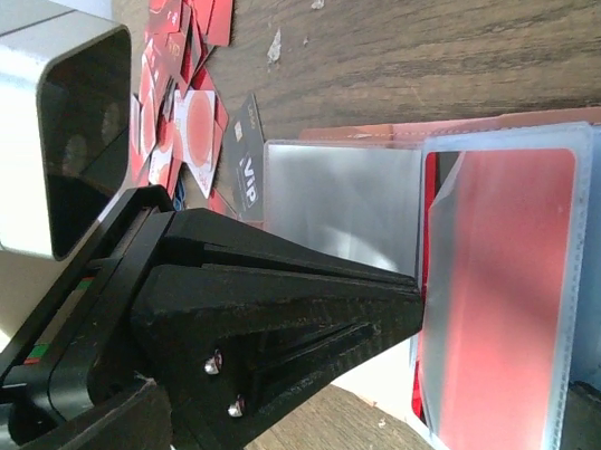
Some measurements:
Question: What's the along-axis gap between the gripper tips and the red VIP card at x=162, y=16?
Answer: 12.7 in.

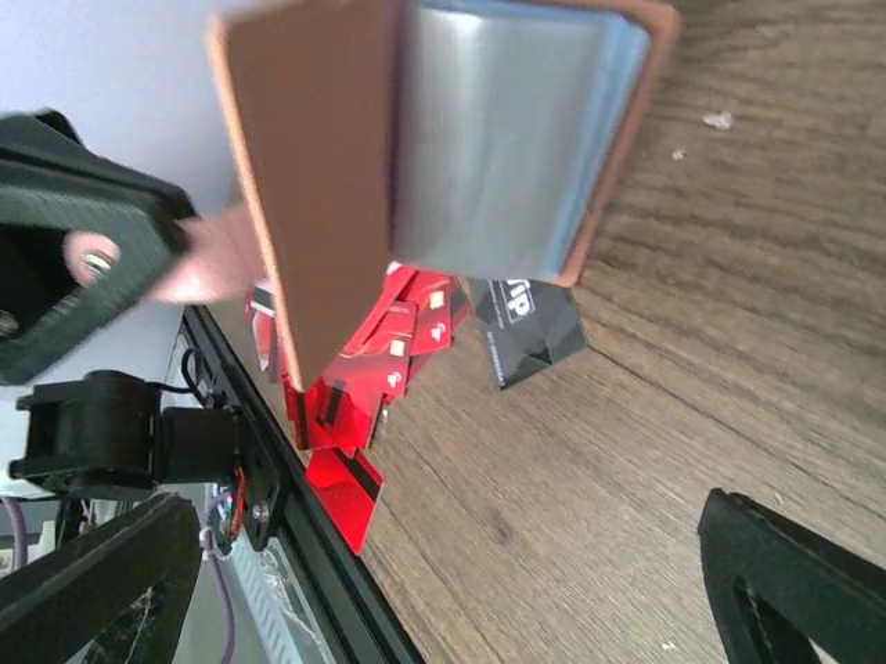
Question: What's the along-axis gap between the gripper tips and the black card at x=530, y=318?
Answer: 5.9 in.

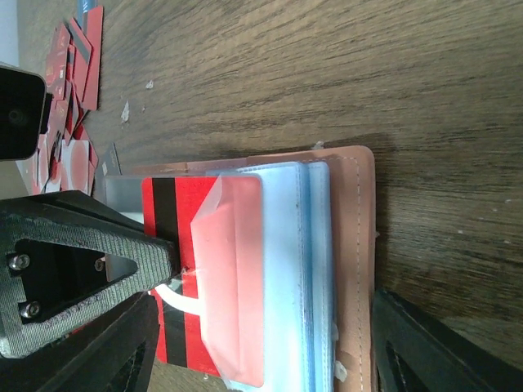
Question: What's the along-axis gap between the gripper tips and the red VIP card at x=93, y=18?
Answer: 9.5 in.

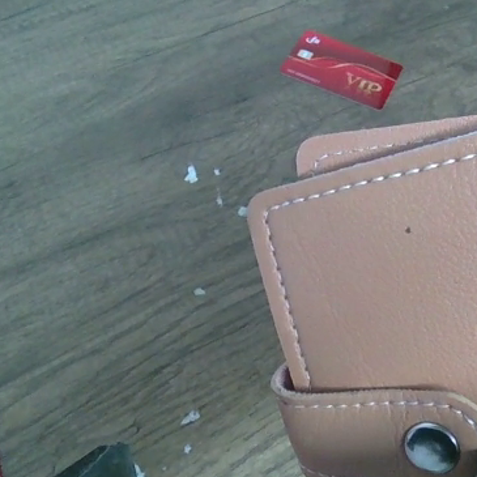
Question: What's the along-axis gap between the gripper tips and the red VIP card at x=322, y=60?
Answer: 14.4 in.

